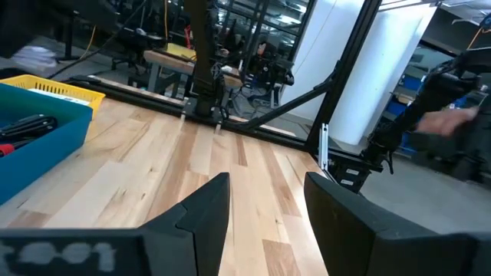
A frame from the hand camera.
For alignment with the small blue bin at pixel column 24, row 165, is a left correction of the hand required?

Yes

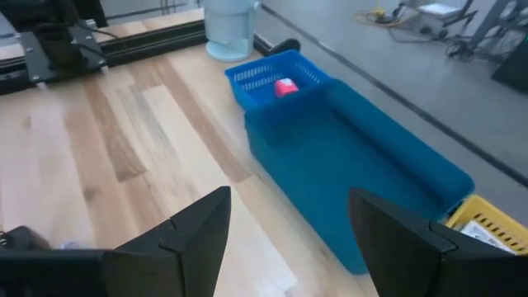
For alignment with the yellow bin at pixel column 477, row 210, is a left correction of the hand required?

No

